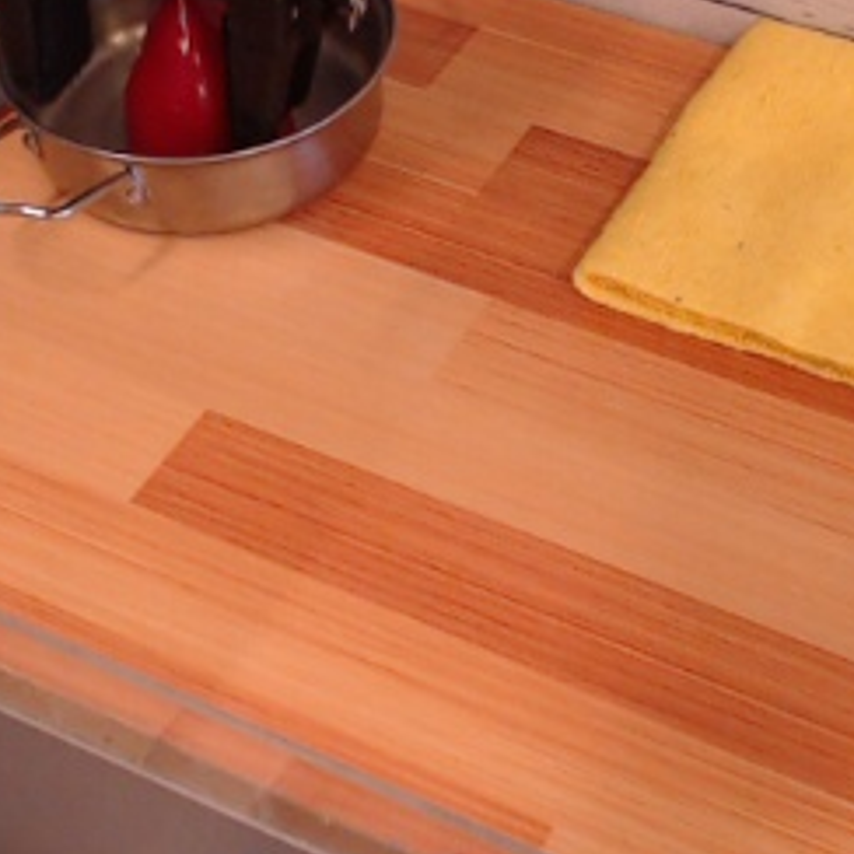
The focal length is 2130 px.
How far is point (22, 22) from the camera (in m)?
0.49
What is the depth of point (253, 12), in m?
0.47
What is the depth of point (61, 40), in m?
0.51
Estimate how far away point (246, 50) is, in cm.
47.5
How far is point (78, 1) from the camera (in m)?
0.51
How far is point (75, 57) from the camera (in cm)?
52.0
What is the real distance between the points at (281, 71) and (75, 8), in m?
0.07
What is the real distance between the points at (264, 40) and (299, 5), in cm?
1.1
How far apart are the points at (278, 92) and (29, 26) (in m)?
0.06
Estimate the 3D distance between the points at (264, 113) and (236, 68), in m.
0.01
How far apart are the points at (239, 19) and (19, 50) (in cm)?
6.2
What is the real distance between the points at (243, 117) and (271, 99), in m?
0.01
